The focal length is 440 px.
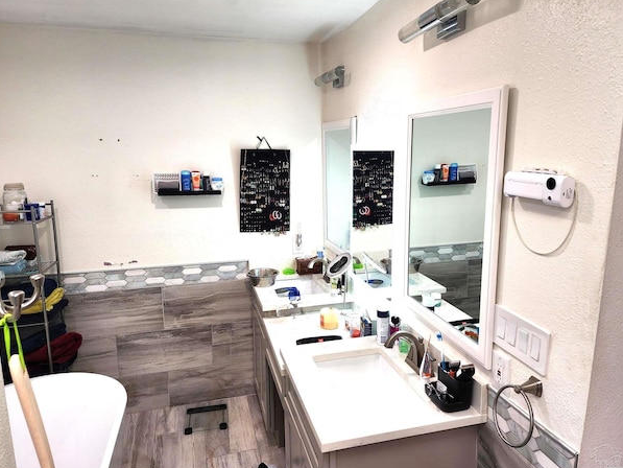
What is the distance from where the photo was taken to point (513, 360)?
143 cm

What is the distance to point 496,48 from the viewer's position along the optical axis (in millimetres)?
1414

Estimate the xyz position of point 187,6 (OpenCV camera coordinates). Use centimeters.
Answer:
(-66, -122, 233)

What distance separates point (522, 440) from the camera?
1.40 m

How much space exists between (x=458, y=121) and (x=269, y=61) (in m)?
1.82

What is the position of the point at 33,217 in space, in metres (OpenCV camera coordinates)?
(-1.62, -0.10, 2.56)

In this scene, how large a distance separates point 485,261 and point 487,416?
1.84 feet

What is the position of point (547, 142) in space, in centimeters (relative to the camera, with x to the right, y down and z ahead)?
(67, -26, 124)

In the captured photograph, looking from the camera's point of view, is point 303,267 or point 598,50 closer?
point 598,50

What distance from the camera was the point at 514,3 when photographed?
1.32m

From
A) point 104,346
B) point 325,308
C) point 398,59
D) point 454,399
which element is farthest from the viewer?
point 104,346

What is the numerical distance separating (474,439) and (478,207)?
0.86m

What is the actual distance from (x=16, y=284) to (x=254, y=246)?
1.53 m

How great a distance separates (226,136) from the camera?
3.07 m

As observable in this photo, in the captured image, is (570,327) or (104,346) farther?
(104,346)

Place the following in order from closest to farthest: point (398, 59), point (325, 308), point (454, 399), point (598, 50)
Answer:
point (598, 50) → point (454, 399) → point (398, 59) → point (325, 308)

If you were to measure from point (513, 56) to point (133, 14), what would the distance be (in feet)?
6.84

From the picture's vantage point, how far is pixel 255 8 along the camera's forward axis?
7.78ft

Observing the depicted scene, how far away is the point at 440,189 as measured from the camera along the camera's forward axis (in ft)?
6.04

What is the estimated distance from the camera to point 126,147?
2.91 meters

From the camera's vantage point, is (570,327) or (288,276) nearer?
(570,327)

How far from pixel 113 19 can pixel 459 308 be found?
2.47 meters

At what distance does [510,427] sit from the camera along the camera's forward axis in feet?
4.76
